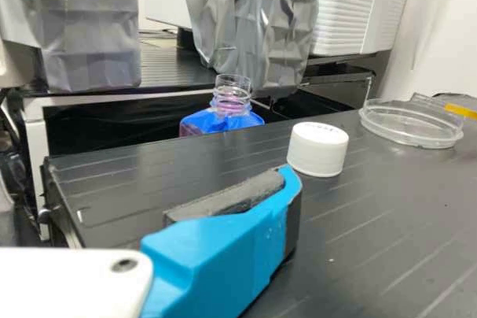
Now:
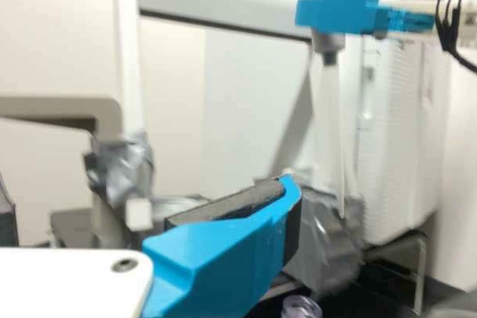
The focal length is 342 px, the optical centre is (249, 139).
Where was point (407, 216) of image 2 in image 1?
[359, 39]
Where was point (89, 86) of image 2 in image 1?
out of view
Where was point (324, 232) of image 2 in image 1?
[267, 23]
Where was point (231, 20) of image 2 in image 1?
out of view
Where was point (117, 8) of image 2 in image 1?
out of view
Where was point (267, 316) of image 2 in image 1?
hidden
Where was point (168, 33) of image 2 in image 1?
out of view
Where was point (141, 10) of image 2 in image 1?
out of view
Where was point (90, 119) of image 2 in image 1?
out of view
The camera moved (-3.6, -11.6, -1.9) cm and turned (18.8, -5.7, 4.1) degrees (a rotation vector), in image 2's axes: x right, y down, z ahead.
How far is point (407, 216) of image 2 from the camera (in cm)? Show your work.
In image 1: (359, 39)
Lens distortion: small
Corrected for the turn = (359, 39) rotated by (-18.8, 5.7, -4.1) degrees = (389, 144)
Disparity in y = 144 - 216 = -72 px
Pixels from centre = 144 - 139 = 5 px
Depth = (focal length * move down - pixels from centre * move ahead) / disparity = (342 * (-11.6) - 5 * (-1.9)) / (-72) = (-3967.2 - (-9.5)) / (-72) = -3957.7 / (-72) = 55.0 cm
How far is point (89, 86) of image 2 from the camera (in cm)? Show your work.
In image 1: out of view, so can't triangulate
Estimated depth: about 90.3 cm
